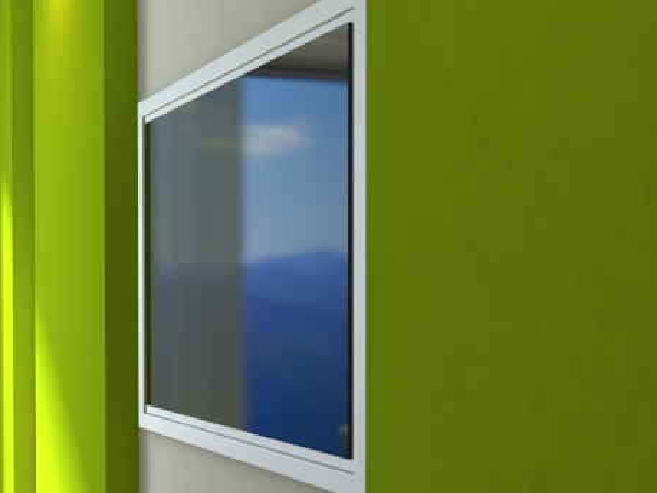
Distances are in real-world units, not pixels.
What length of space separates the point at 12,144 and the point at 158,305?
2.04m

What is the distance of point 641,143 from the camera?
145 centimetres

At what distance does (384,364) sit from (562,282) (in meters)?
0.51

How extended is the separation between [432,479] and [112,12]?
7.60 feet

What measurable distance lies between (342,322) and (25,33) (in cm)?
335

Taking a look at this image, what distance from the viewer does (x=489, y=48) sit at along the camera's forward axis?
175 centimetres

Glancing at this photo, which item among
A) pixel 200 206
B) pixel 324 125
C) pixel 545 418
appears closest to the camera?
pixel 545 418

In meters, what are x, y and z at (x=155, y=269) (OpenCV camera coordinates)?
(-0.47, 0.06, 3.49)

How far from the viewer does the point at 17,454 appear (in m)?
5.18

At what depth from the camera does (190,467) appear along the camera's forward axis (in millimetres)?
3291

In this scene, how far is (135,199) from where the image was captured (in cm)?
379

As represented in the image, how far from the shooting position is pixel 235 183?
9.53 feet

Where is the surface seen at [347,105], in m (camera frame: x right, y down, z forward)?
(0.03, -0.25, 2.35)

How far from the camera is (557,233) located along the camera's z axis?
159 centimetres

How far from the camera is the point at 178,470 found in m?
3.38

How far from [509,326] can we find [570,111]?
296 millimetres

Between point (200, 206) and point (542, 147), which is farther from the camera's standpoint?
point (200, 206)

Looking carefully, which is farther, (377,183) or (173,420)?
(173,420)

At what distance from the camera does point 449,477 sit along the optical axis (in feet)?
5.99

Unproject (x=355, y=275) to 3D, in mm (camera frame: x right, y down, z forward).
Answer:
(49, 52, 2298)

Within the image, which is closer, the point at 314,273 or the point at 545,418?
the point at 545,418

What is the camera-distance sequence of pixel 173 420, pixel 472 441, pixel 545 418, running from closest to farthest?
pixel 545 418 < pixel 472 441 < pixel 173 420

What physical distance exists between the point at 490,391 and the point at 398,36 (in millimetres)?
599
